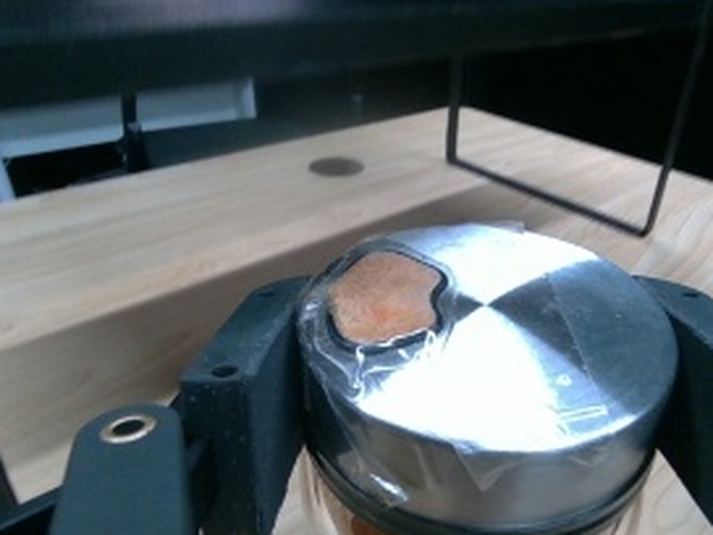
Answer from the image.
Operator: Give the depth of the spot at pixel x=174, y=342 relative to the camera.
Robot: 20.9 cm
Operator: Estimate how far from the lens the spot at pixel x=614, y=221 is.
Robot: 30.2 cm
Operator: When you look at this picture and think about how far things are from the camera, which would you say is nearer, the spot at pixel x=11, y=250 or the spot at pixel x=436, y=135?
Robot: the spot at pixel x=11, y=250
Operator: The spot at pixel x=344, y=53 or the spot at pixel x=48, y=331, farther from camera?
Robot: the spot at pixel x=48, y=331
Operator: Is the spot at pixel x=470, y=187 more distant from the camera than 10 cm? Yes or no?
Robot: yes
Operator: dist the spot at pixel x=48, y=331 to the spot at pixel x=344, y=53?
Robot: 15.2 cm
